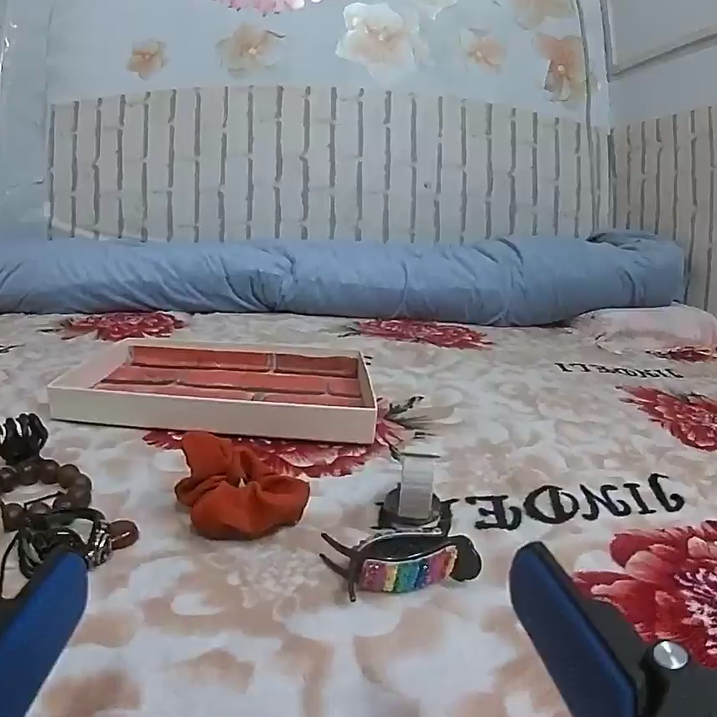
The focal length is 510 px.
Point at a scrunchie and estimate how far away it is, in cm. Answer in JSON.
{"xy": [240, 496], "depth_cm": 31.5}
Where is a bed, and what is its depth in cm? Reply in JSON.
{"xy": [295, 683], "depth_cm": 19.5}
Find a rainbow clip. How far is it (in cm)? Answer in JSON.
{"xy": [407, 561], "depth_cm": 26.0}
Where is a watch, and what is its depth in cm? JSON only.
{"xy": [412, 496], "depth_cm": 31.3}
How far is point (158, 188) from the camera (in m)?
1.42
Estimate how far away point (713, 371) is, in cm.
76.8
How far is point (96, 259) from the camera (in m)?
1.10
